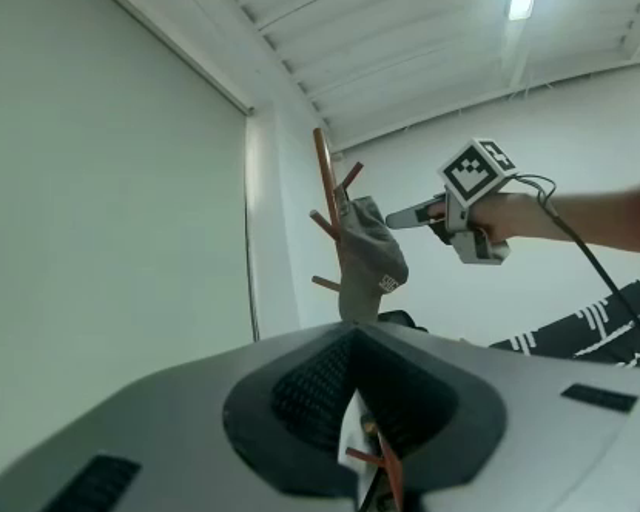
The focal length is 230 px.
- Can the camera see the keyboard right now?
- no
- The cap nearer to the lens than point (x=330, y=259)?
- yes
